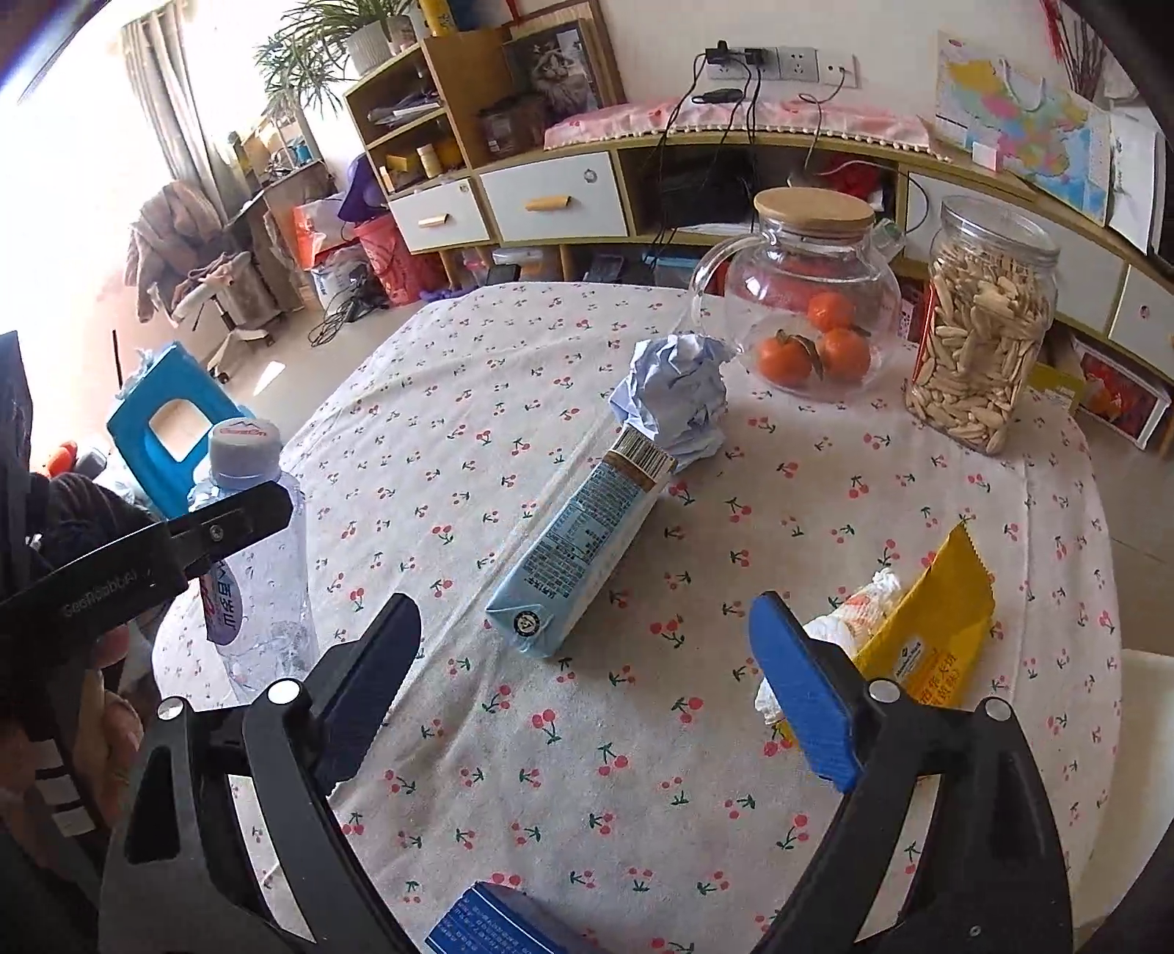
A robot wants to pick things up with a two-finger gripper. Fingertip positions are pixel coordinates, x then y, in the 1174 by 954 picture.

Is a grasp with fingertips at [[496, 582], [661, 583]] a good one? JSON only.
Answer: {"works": true}

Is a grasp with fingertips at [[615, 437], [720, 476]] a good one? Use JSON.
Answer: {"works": false, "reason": "slips"}

